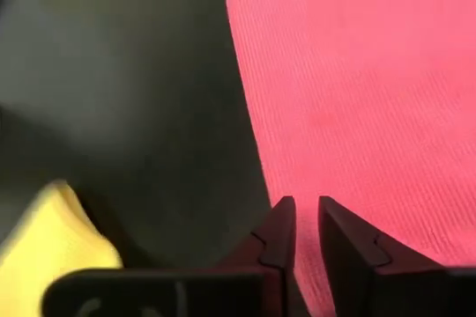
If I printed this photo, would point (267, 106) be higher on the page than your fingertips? yes
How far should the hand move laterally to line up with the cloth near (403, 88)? 5 centimetres right
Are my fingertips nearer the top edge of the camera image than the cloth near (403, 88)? no
